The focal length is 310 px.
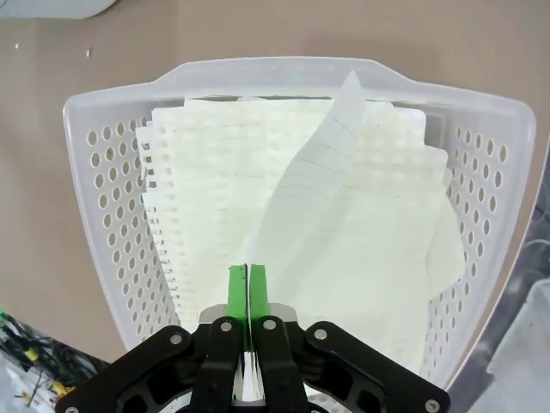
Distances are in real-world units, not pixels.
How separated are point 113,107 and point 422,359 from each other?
0.25 metres

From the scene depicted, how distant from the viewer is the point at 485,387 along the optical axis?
1224 millimetres

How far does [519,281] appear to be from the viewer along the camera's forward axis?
3.610ft

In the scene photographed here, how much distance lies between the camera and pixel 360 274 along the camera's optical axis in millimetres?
191

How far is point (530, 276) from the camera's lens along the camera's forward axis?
107.3 centimetres

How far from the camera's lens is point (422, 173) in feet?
0.54

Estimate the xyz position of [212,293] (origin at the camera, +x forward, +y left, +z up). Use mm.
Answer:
(221, 46, -58)

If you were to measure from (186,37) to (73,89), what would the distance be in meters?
0.11

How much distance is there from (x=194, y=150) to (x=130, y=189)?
4.8cm

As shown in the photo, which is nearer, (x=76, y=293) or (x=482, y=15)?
(x=482, y=15)

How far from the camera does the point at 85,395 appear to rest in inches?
2.61

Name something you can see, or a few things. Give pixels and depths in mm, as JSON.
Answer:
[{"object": "white lattice basket", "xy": [112, 188], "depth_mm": 162}, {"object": "paper", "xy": [344, 257], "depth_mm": 191}]

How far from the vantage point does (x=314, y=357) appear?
96mm

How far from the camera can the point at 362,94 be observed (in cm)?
10.9

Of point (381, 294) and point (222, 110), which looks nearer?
point (222, 110)

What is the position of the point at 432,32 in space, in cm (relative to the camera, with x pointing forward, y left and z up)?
(14.4, -9.2, 10.6)

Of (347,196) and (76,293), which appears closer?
(347,196)

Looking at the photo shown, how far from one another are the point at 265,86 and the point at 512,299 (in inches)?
62.92
